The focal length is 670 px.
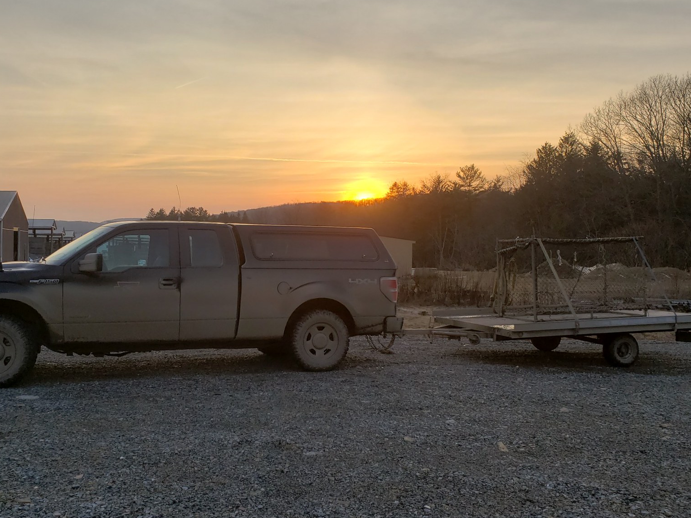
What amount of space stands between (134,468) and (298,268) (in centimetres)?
459

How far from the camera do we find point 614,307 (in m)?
11.7

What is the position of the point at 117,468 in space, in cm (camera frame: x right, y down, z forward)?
(-171, 157, 506)

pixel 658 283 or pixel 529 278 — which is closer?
pixel 658 283

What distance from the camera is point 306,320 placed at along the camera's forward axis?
366 inches

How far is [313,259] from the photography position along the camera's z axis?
31.1ft

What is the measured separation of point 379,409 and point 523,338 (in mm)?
3358

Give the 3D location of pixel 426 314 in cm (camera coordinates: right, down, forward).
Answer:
(219, 150, 1826)

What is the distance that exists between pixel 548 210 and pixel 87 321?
4891 centimetres

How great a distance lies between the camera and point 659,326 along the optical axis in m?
10.2

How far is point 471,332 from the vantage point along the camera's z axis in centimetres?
1018

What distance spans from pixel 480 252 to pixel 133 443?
176 ft

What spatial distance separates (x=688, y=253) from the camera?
142ft

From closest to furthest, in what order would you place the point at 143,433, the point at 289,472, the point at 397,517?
the point at 397,517 < the point at 289,472 < the point at 143,433

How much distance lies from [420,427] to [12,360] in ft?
16.0

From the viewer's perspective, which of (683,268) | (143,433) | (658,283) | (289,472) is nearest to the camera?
(289,472)

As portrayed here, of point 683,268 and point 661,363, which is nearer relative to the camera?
point 661,363

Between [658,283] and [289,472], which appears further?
[658,283]

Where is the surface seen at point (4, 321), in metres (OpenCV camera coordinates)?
(-4.02, 0.74, 7.88)

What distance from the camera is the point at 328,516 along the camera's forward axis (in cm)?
425

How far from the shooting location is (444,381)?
885 centimetres

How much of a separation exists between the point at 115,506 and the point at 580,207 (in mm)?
48836

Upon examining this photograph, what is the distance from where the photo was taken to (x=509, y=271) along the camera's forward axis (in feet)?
39.3
